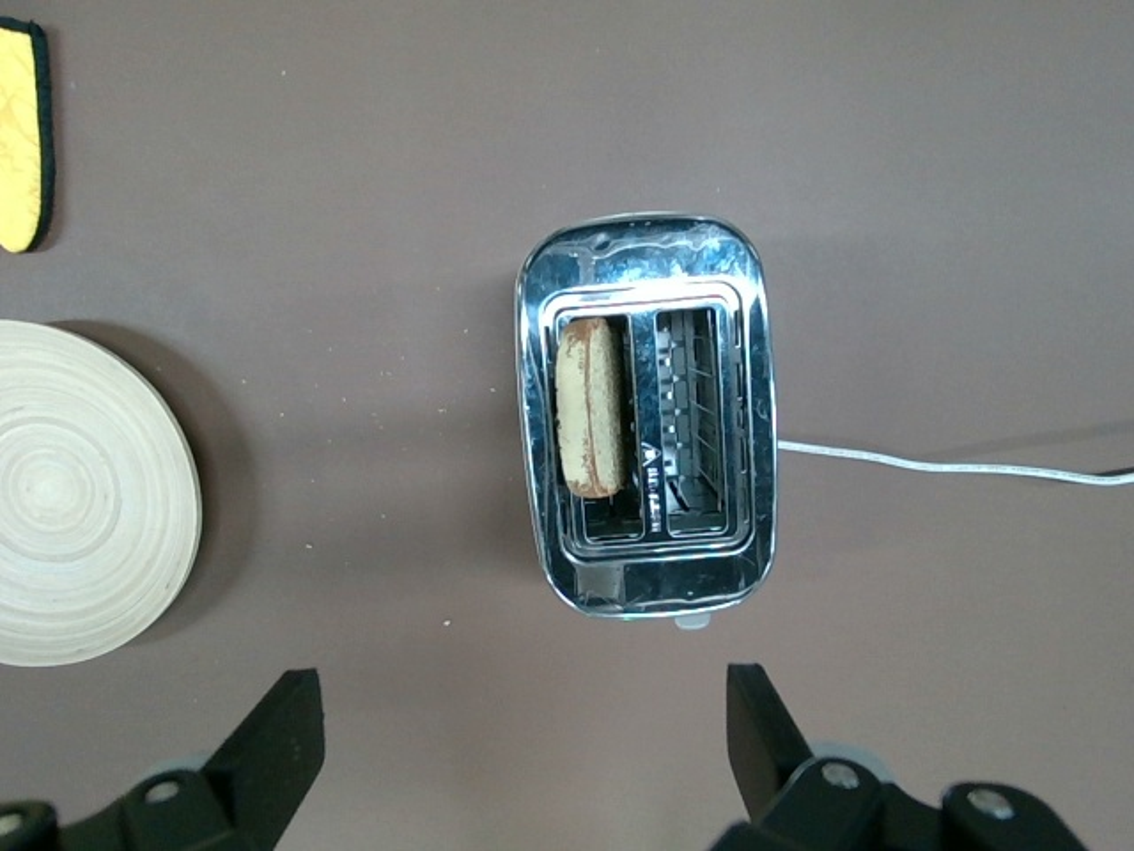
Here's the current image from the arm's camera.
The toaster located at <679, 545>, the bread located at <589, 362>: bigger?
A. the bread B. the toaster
B.
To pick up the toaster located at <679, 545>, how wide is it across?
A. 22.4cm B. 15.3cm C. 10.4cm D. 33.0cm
B.
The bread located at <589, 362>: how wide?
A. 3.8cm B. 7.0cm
A.
